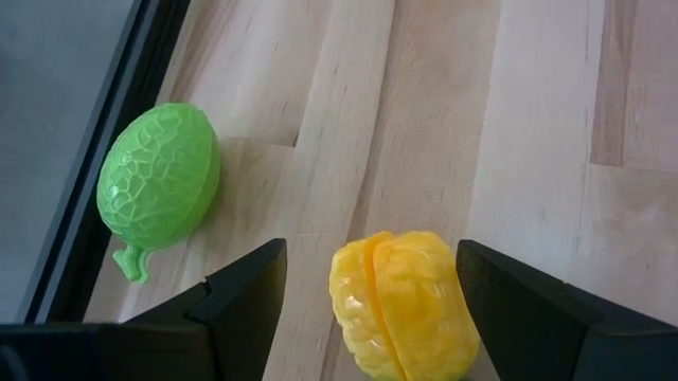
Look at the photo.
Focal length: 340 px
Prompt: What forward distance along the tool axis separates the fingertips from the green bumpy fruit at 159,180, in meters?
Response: 0.037

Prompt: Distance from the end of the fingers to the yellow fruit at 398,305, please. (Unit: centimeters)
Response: 1.9

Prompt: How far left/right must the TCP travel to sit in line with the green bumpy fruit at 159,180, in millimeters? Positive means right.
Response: -85

